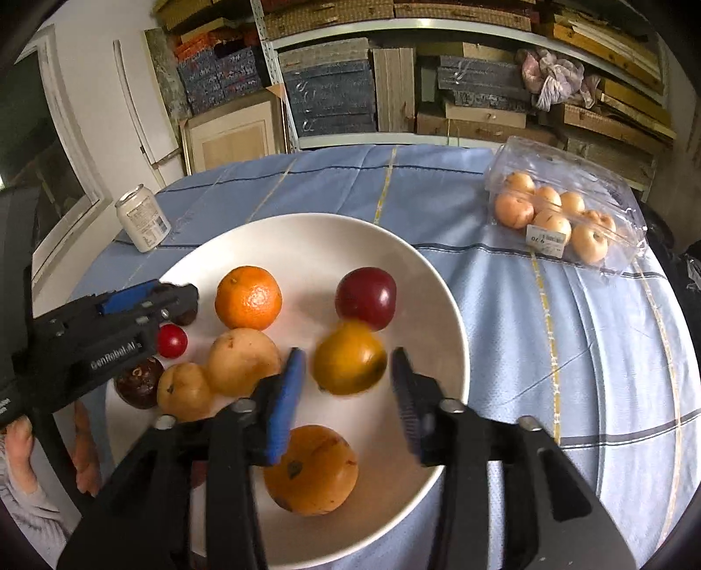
**Question:** Which is the far one, the spot at pixel (333,390) or the spot at pixel (287,144)?
1) the spot at pixel (287,144)
2) the spot at pixel (333,390)
**Answer:** 1

**Question:** quick q: the spot at pixel (341,123) farther from cam than the spot at pixel (407,246)?
1) Yes
2) No
**Answer:** 1

**Question:** How do the spot at pixel (307,146) and the spot at pixel (140,265) compare, which is closer to the camera?
1) the spot at pixel (140,265)
2) the spot at pixel (307,146)
**Answer:** 1

**Question:** How far into the scene is the spot at pixel (215,216), counting from the camera?
1) 20 centimeters
2) 12 centimeters
3) 56 centimeters
4) 33 centimeters
**Answer:** 4

**Question:** Please compute the straight-line distance between the spot at pixel (407,246) and the spot at pixel (341,123).
1) 463 centimeters
2) 225 centimeters
3) 110 centimeters
4) 53 centimeters
**Answer:** 3

**Question:** Distance from the spot at pixel (140,265) to the spot at pixel (287,144)?
1) 156 centimeters
2) 97 centimeters
3) 61 centimeters
4) 38 centimeters
**Answer:** 2

